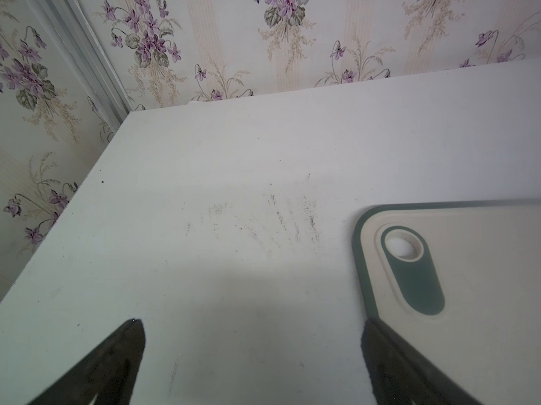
Tell me the distance from the camera to the point at (397, 353).
A) 77 mm B) 42 mm
A) 77 mm
Between the point at (198, 124) and the point at (434, 245), which is at greater depth?
A) the point at (434, 245) B) the point at (198, 124)
B) the point at (198, 124)
What depth does the camera see the point at (260, 376) at?
A) 511 mm B) 276 mm C) 80 mm D) 149 mm
D) 149 mm
Depth to the point at (51, 327), please.
A) 354 mm B) 127 mm C) 179 mm D) 252 mm
C) 179 mm
Need depth of the point at (7, 371) from the camera.
A) 161 mm B) 88 mm C) 539 mm D) 295 mm
A) 161 mm
What's the z-distance of the point at (36, 141) from the camera?
A) 594 mm B) 410 mm C) 283 mm D) 196 mm
C) 283 mm
